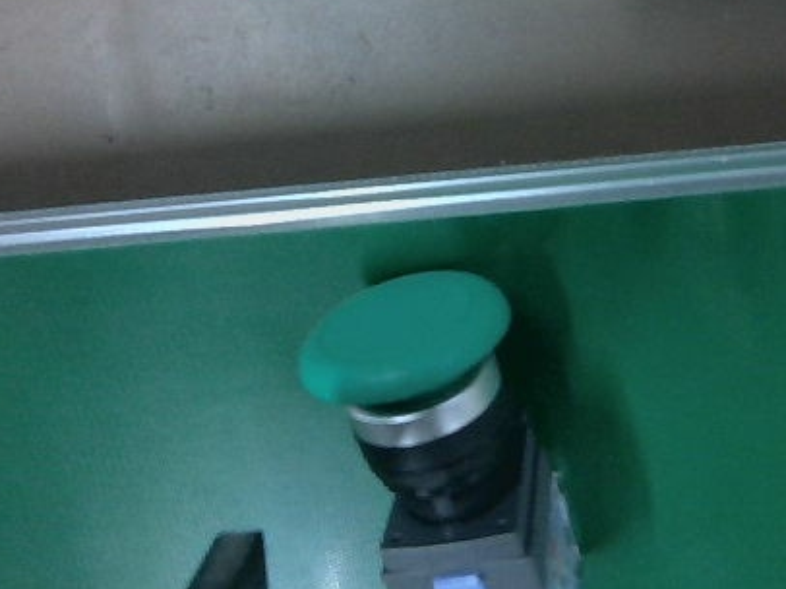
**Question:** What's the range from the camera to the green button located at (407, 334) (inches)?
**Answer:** About 6.4 inches from the camera.

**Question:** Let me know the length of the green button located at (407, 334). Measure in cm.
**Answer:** It's about 3.9 centimetres long.

